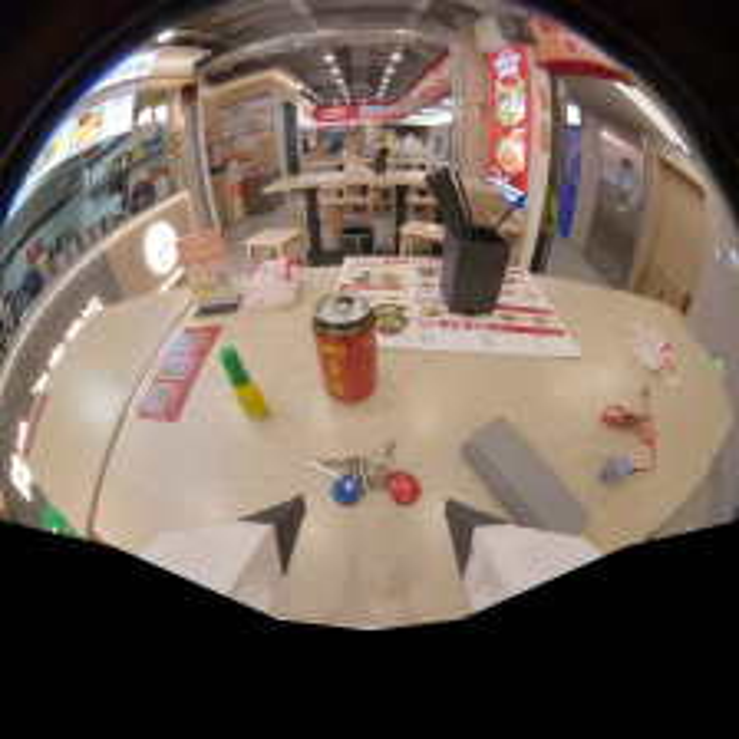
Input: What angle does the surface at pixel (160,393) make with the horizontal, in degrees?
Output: 0
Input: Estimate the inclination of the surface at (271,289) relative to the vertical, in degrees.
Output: 13
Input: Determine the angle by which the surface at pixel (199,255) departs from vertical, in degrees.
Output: 1
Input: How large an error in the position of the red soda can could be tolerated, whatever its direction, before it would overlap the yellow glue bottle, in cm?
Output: 6.6
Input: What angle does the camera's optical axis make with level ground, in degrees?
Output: 47
